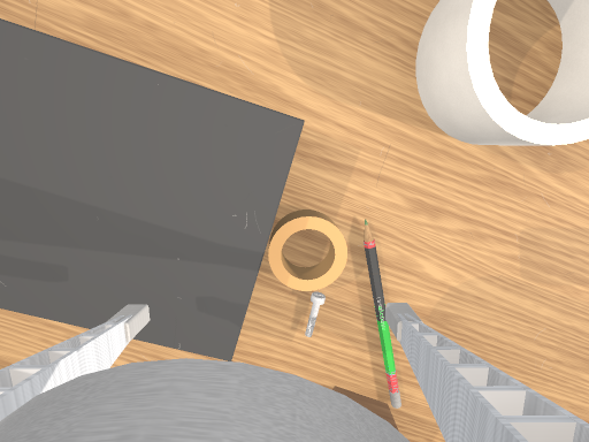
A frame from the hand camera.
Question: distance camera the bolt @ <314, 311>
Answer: 19.7 centimeters

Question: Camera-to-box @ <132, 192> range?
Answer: 14.1 centimeters

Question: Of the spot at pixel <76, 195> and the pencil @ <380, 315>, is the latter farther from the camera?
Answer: yes

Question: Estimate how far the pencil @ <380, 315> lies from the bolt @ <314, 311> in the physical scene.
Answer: 4.5 centimeters

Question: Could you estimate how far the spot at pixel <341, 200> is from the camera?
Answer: 18.6 centimeters

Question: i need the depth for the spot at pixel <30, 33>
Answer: 12.3 centimeters

